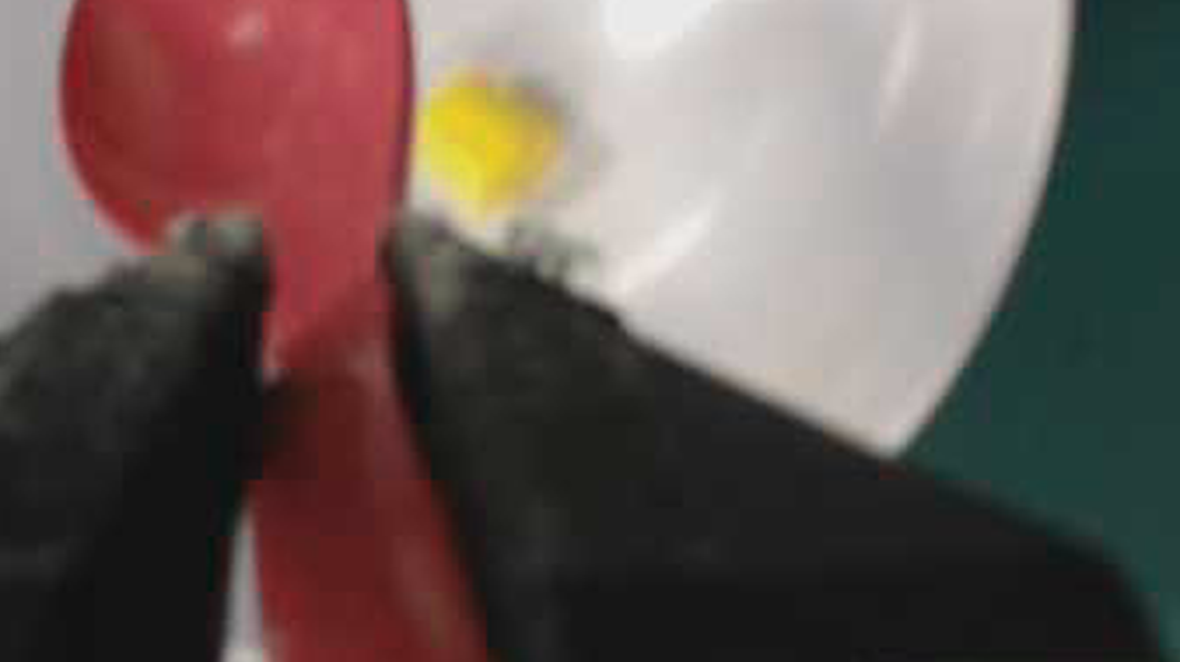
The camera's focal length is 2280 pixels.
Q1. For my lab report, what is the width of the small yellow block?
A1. A gripper closing on the small yellow block needs an opening of about 0.7 in.

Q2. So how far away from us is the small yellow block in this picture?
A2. The small yellow block appears at a camera distance of 11.4 in.

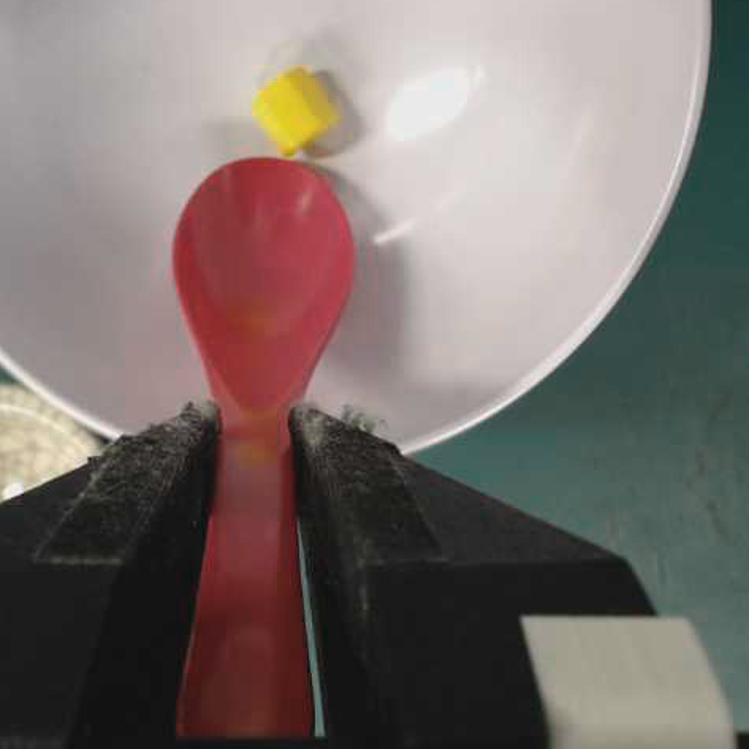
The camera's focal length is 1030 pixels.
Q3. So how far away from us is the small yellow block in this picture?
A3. The small yellow block appears at a camera distance of 8.3 in.

